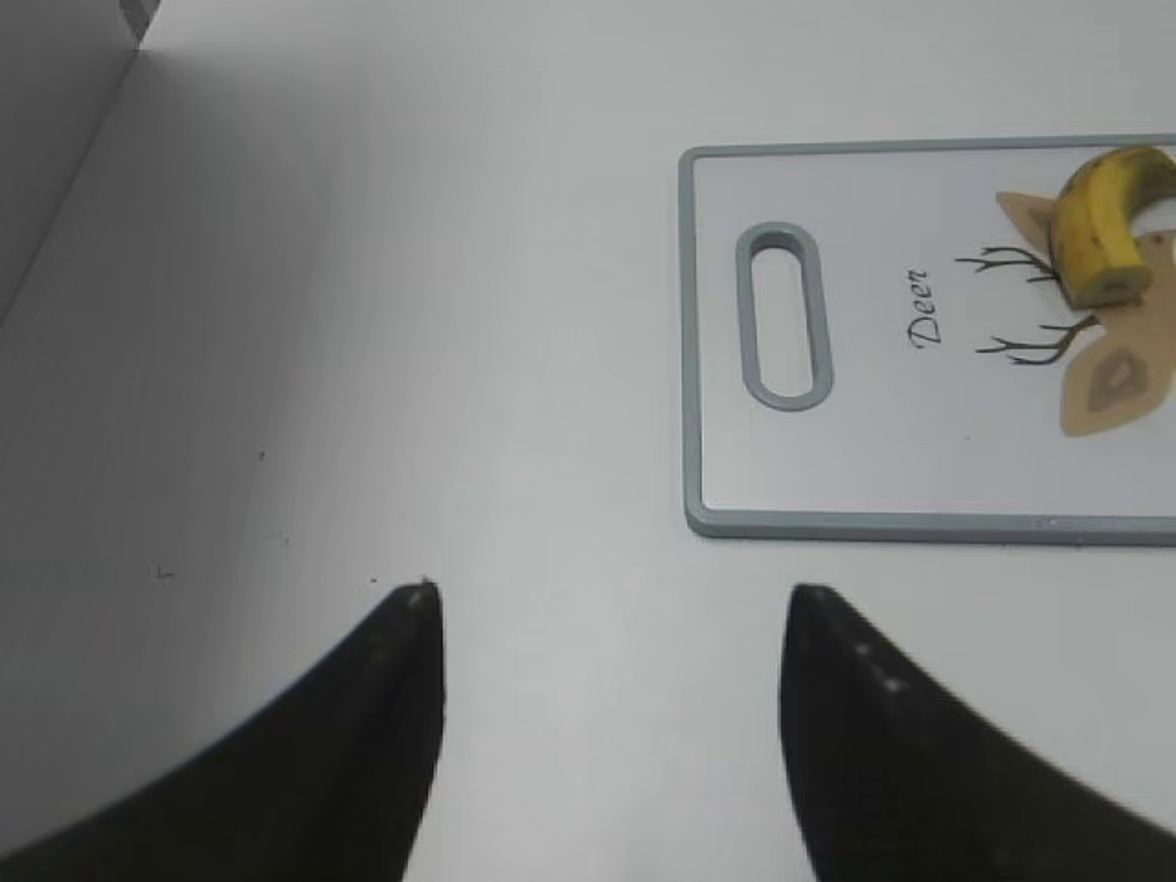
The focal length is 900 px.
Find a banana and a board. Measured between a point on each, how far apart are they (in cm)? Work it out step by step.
Banana: pixel (1099, 265), depth ≈ 39.6 cm
Board: pixel (921, 440), depth ≈ 38.9 cm
Difference across the image ≈ 11.0 cm
Depth difference = 39.6 − 38.9 = 0.7 cm
Distance = √(difference across the image² + depth difference²) = √(11.0² + 0.7²) = 11.0 cm
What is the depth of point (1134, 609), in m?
0.349
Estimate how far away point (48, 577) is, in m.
0.394
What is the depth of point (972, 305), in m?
0.422
